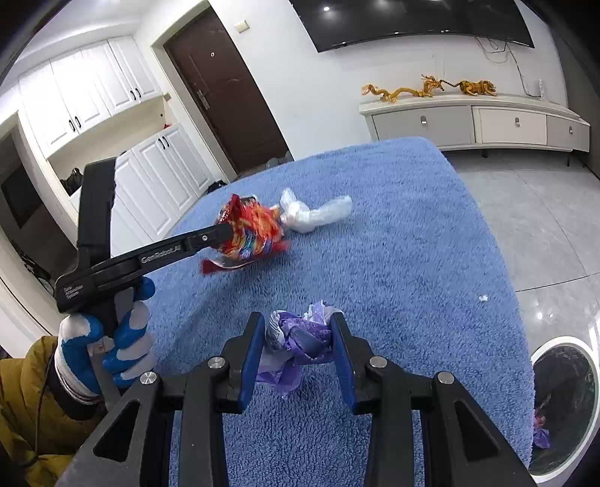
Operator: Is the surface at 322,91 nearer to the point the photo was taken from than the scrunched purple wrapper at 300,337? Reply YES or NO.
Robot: NO.
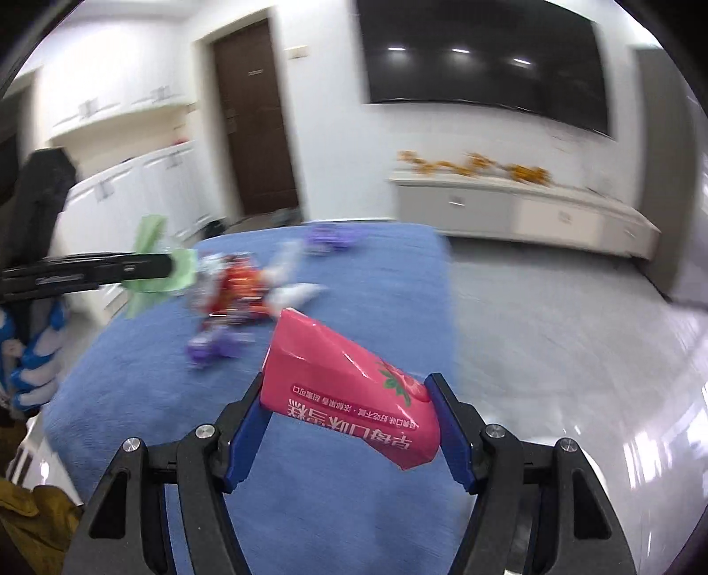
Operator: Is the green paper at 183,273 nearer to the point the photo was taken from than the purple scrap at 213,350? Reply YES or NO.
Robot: YES.
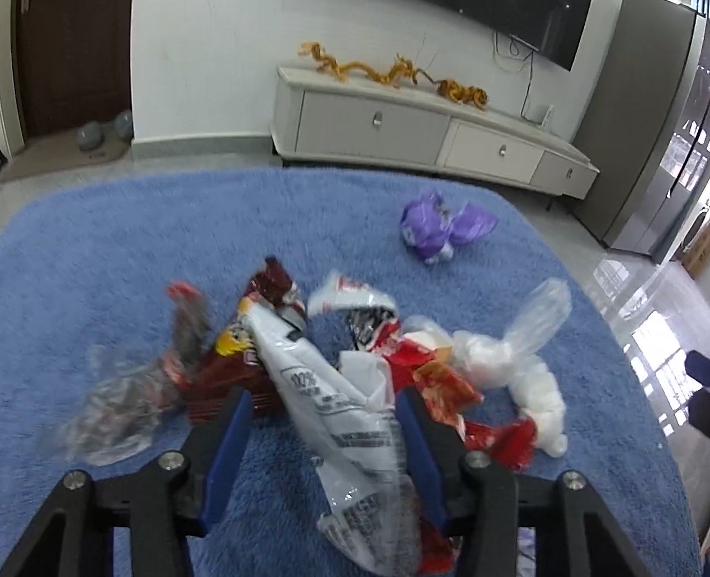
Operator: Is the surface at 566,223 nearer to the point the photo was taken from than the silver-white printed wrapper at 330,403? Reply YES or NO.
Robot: NO.
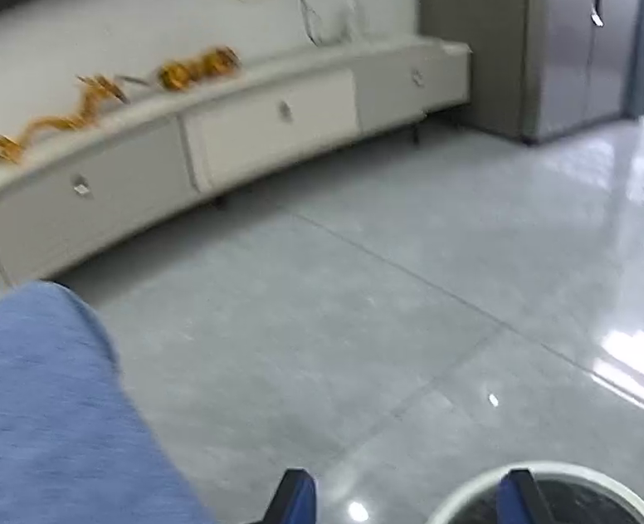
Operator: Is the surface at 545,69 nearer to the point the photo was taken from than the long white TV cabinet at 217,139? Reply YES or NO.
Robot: NO.
